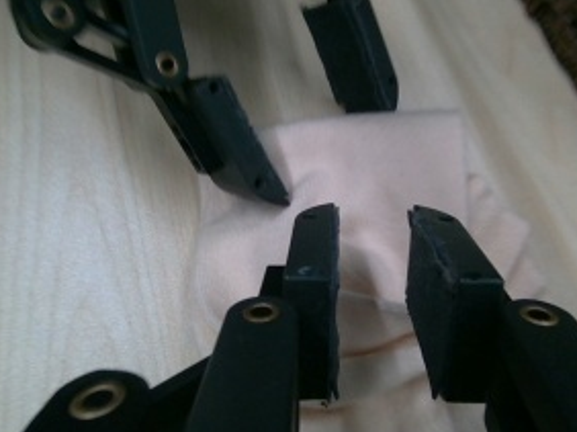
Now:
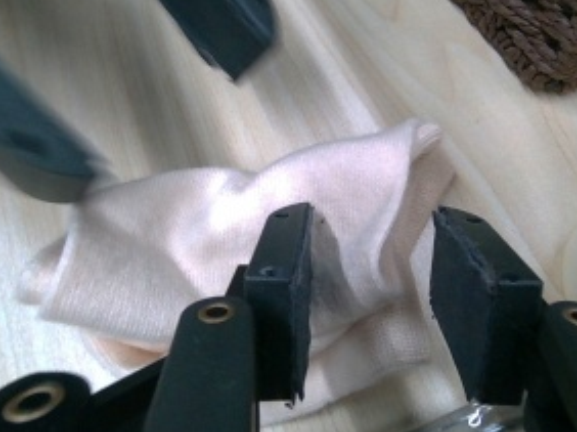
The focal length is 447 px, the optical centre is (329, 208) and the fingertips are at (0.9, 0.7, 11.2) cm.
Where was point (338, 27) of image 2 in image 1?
[457, 68]
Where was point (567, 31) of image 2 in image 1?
out of view
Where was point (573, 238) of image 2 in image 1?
out of view
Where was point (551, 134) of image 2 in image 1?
out of view
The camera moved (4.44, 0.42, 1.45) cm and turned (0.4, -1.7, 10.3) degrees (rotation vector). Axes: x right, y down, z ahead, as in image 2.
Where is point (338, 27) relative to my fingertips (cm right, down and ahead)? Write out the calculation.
Same point in image 1: (457, 68)
Lens distortion: small
Without the rotation = (457, 68) rotated by (-0.4, 1.7, -10.3) degrees = (444, 48)
Disparity in x = 444 − 338 = 106 px
Pixels from centre = 444 − 329 = 115 px
Depth = (focal length × move right − pixels from centre × move ahead) ÷ disparity = (447 × 4.44 − 115 × 1.45) ÷ 106 = (1984.68 − 166.75) ÷ 106 = 1817.93 ÷ 106 = 17.2 cm
Right of the camera = (x − centre x) × depth ÷ focal length = (338 − 329) × 17.2 ÷ 447 = 0.3 cm
Down from the camera = (y − centre y) × depth ÷ focal length = (27 − 208) × 17.2 ÷ 447 = -7.0 cm
From the fingertips = (right, down, depth) − fingertips = (0.3, -7.0, 17.2) − (0.9, 0.7, 11.2) = (-0.6, -7.7, 6.0) cm
Would the fingertips close on that exact spot? no
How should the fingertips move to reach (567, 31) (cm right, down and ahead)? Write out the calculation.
Same point in image 1: out of view, so can't triangulate
Estimated depth ≈ 12.7 cm
Right of the camera ≈ 6.9 cm
Down from the camera ≈ -5.1 cm
From the fingertips = (right, down, depth) − fingertips = (6.9, -5.1, 12.7) − (0.9, 0.7, 11.2) = (6.0, -5.8, 1.5) cm
Would the fingertips close on that exact spot? no
